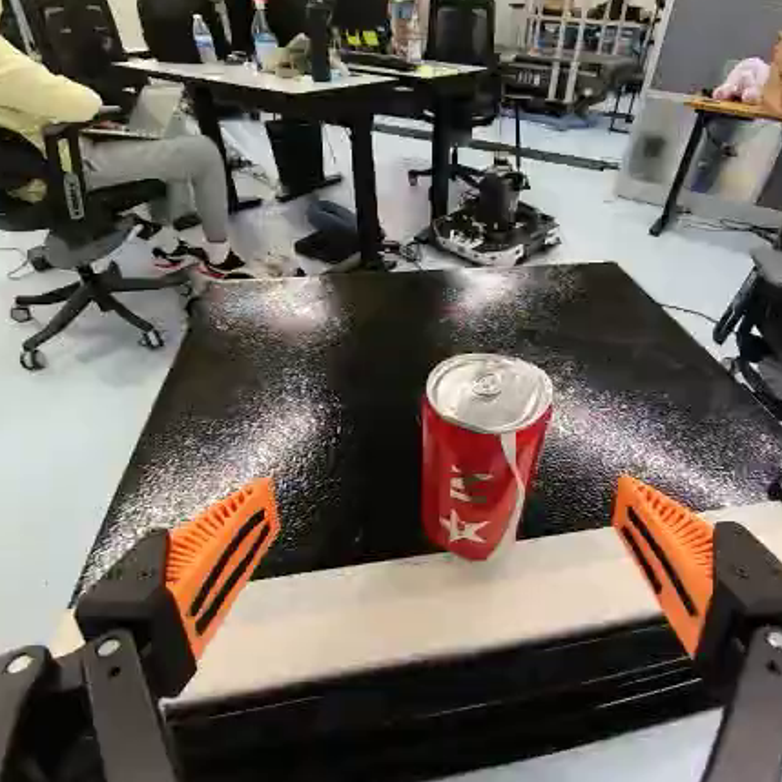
the red can - width: 0.052 m
